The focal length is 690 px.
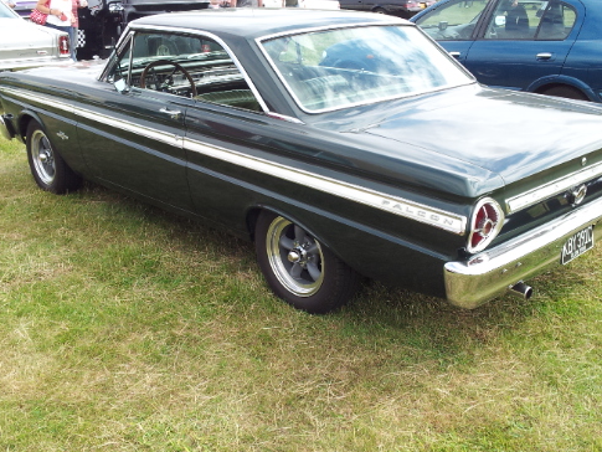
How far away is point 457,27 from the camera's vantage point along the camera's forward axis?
6.87m

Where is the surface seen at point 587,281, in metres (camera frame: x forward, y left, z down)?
(3.82, -1.57, 0.30)

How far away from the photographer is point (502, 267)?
9.10 ft

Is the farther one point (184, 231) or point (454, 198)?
point (184, 231)

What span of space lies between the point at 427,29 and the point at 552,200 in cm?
464

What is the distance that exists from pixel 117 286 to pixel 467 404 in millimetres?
2114

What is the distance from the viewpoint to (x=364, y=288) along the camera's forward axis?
380 centimetres

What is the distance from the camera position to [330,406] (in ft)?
9.39

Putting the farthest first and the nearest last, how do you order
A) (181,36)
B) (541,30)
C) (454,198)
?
(541,30)
(181,36)
(454,198)

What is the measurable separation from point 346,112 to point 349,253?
777mm

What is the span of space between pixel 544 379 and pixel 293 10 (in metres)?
2.64

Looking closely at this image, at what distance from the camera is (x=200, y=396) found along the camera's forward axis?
2943 mm

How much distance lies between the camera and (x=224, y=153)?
3606mm

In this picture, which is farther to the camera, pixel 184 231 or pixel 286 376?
pixel 184 231

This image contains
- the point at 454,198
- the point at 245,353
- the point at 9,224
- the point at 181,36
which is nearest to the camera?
the point at 454,198

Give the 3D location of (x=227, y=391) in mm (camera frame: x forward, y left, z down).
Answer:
(2981, 313, 708)

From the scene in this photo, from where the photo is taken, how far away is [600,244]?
430 centimetres

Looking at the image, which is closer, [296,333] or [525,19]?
[296,333]

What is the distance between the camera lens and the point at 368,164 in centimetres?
290

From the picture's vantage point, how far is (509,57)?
617 cm

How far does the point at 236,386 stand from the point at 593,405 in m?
1.46

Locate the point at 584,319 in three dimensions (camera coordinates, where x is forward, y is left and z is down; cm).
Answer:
(343, -139, 46)

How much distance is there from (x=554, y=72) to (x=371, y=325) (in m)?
3.56
